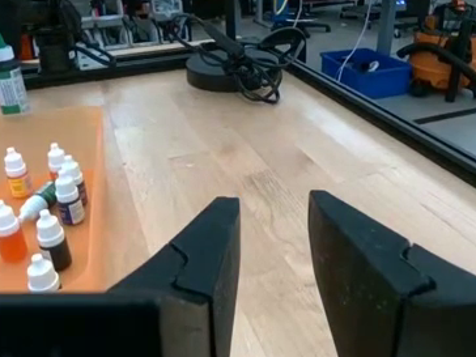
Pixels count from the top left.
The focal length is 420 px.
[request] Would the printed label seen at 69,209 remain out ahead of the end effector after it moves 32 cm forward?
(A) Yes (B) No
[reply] B
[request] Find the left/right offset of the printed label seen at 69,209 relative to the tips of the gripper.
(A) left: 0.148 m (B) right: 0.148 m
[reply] A
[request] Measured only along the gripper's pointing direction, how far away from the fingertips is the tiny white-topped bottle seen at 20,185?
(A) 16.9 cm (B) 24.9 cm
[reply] B
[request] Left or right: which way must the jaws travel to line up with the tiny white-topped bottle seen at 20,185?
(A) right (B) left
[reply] B
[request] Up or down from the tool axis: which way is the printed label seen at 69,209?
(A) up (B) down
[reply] B
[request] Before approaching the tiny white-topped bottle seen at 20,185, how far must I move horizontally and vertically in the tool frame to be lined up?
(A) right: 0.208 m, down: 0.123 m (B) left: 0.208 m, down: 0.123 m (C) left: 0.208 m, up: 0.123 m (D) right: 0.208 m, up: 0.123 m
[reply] B
